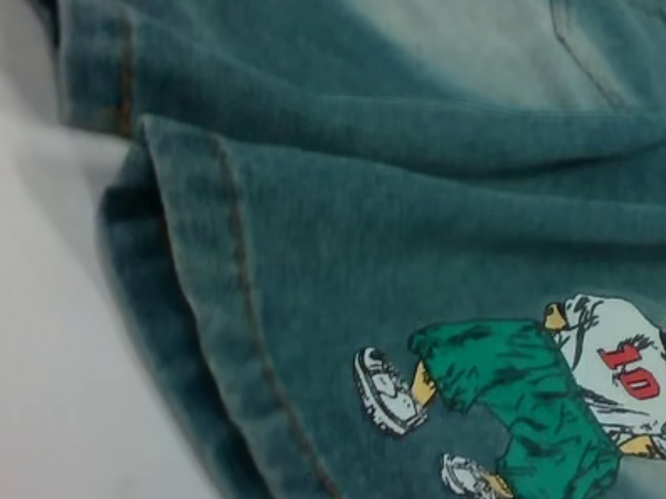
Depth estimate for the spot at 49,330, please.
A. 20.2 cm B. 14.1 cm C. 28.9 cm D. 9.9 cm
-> A
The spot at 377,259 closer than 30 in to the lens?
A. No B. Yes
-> B
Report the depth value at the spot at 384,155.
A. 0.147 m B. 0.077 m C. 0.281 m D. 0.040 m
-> C
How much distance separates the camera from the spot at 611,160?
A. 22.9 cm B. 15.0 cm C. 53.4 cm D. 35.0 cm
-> D
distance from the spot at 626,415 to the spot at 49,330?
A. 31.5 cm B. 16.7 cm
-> B
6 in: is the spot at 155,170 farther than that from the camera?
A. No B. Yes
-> B
